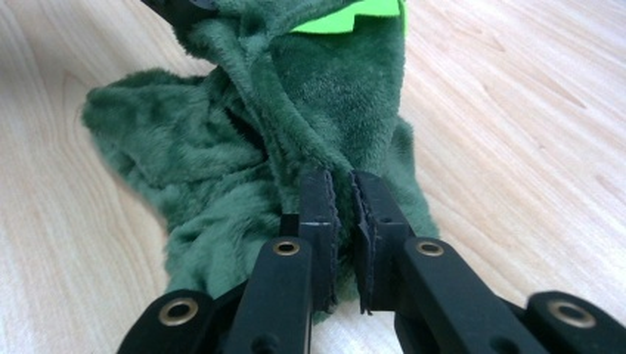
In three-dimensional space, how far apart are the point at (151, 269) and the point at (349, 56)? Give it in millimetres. Close to 123 millimetres.
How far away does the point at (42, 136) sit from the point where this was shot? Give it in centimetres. About 17.2 centimetres.
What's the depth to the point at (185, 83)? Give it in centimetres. I'd estimate 16.8 centimetres.
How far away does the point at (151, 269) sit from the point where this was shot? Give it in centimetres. It's roughly 14.3 centimetres from the lens.
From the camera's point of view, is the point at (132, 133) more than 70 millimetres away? Yes.
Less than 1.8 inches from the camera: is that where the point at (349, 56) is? No.
